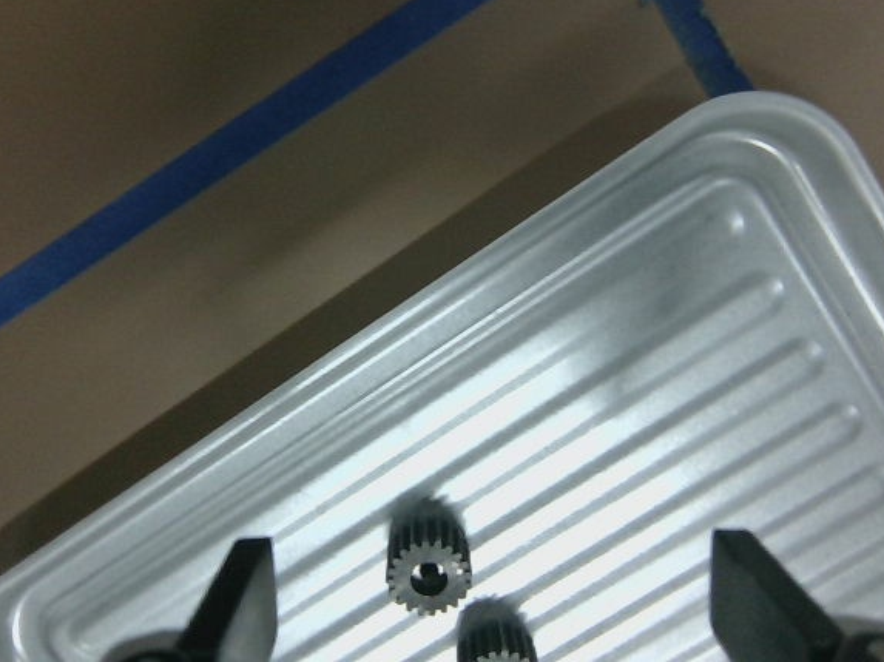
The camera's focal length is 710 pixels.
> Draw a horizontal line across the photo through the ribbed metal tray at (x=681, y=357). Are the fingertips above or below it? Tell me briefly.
In the photo, the fingertips are below the ribbed metal tray at (x=681, y=357).
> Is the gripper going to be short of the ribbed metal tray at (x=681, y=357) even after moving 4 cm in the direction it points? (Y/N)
N.
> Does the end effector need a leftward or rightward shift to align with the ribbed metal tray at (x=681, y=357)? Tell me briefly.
Measured against the claw, the ribbed metal tray at (x=681, y=357) lies right.
